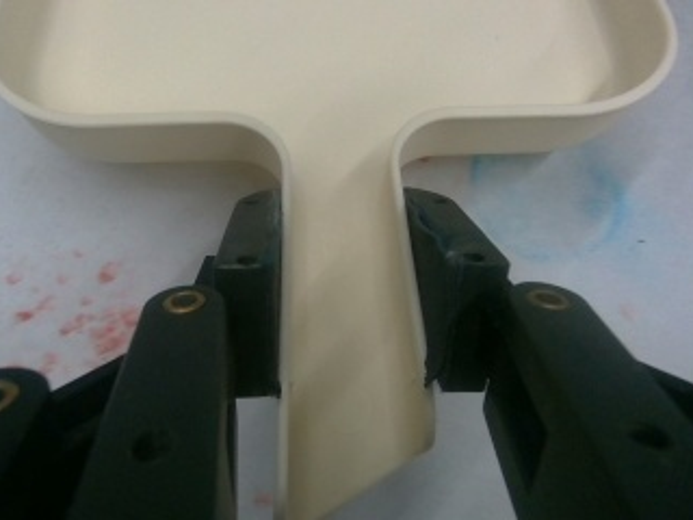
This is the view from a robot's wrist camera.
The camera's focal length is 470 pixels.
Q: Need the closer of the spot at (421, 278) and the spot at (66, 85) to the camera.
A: The spot at (421, 278), by the look of it.
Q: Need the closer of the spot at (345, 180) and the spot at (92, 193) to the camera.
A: The spot at (345, 180), by the look of it.
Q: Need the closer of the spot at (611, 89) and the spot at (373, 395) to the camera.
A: The spot at (373, 395), by the look of it.
